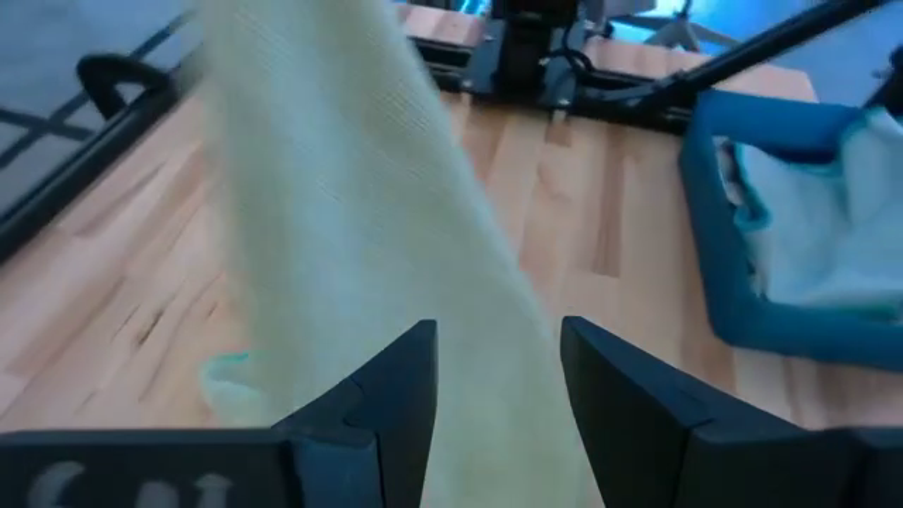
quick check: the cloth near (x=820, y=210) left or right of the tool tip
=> Right.
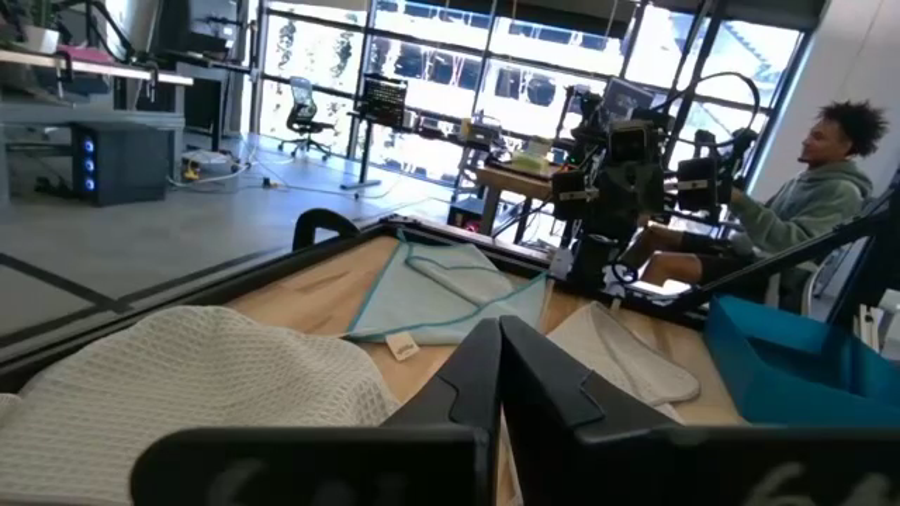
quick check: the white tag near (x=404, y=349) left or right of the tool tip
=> Left.
